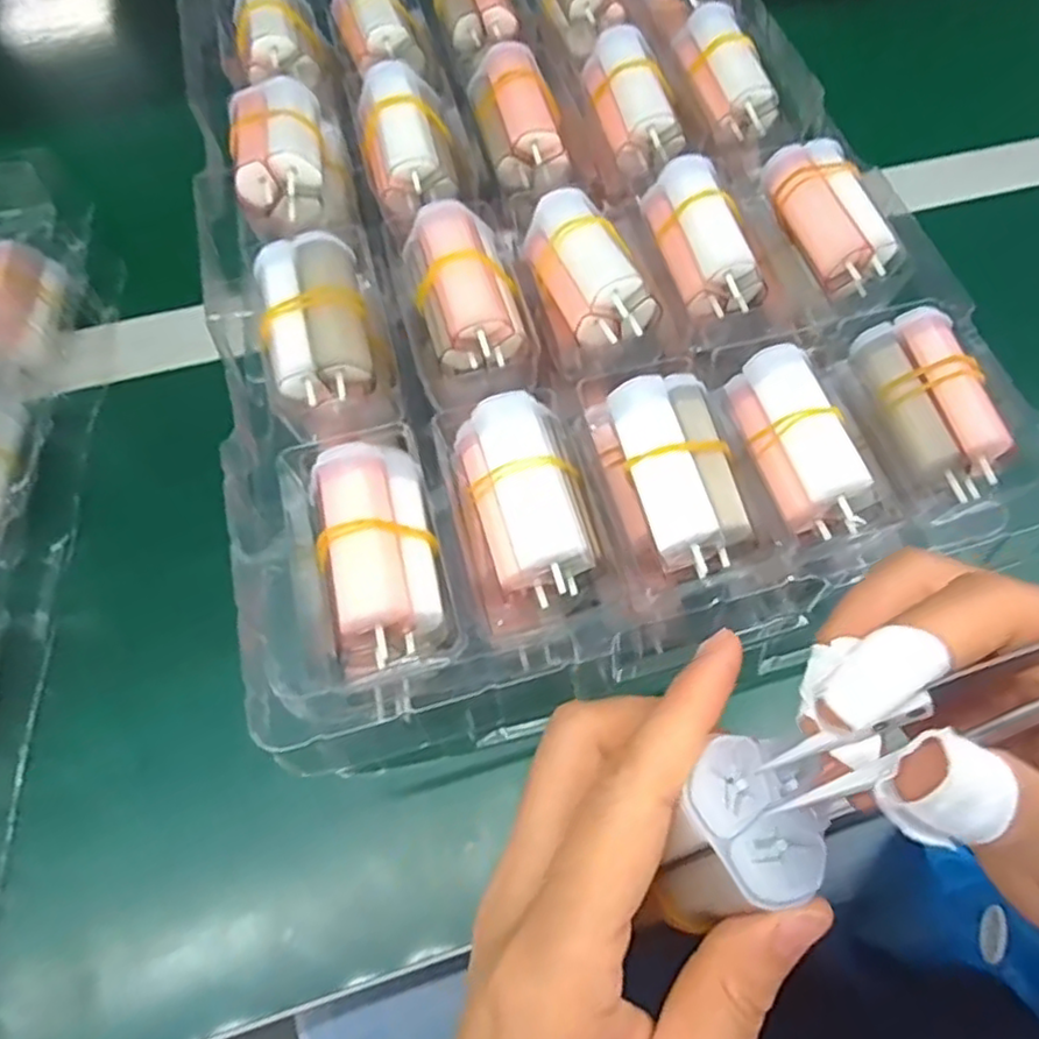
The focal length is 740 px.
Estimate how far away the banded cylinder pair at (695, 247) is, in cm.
30.0
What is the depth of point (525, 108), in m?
0.317
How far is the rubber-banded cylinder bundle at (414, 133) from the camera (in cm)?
31.9
